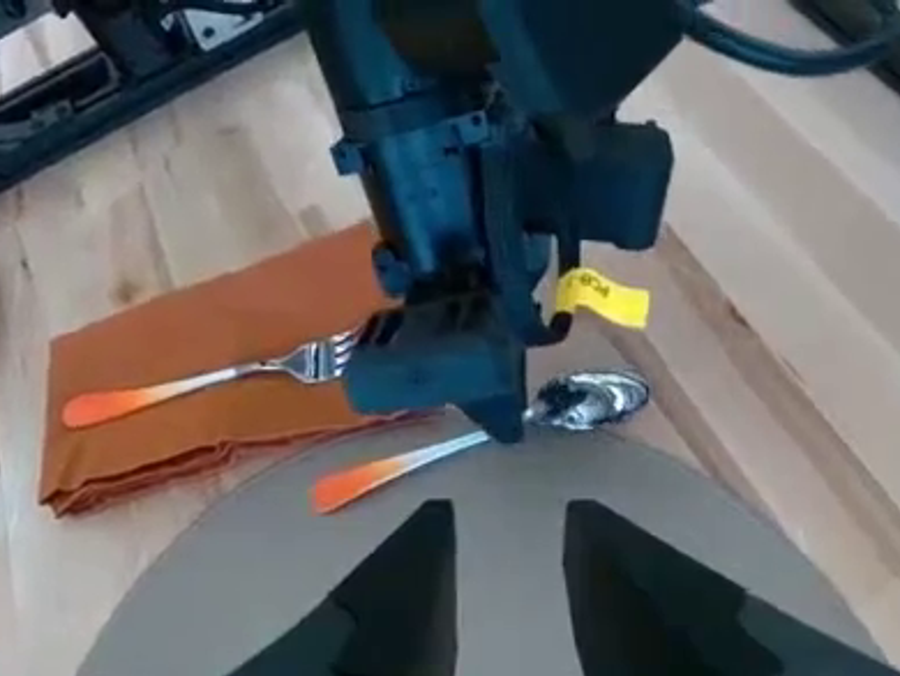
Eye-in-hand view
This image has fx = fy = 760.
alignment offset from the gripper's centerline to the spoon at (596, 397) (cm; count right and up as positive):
(6.1, -6.3)
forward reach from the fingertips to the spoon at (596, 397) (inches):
9.5
